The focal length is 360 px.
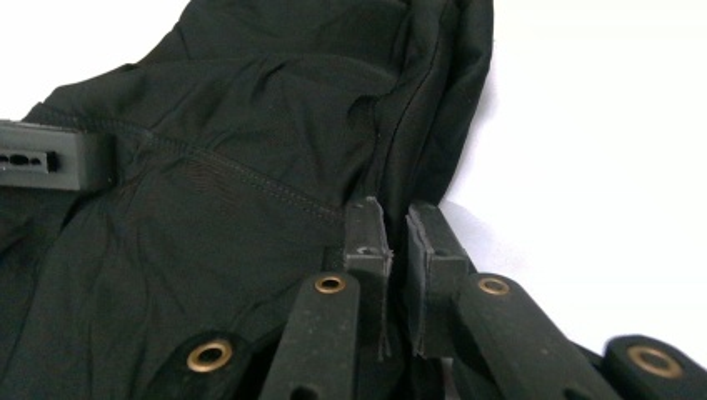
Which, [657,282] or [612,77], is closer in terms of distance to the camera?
[657,282]

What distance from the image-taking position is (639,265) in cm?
9.1

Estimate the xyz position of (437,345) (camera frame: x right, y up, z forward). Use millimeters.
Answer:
(18, -31, 76)

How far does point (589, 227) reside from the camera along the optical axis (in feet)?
0.323

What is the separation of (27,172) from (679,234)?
0.202 m

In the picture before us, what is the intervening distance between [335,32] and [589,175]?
0.108 metres

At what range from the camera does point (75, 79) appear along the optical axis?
0.766 feet

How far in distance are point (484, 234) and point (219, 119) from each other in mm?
122

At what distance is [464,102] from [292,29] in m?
0.097

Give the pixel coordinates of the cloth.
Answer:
[234,165]

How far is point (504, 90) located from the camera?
120mm

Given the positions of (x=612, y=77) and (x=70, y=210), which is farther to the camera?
(x=70, y=210)

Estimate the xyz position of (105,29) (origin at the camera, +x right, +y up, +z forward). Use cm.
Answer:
(-17.2, 11.9, 25.0)

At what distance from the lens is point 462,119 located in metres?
0.105

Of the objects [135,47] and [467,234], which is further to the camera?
[135,47]

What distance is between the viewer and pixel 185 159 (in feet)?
0.529

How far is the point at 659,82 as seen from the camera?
10.9cm

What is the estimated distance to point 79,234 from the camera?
164mm
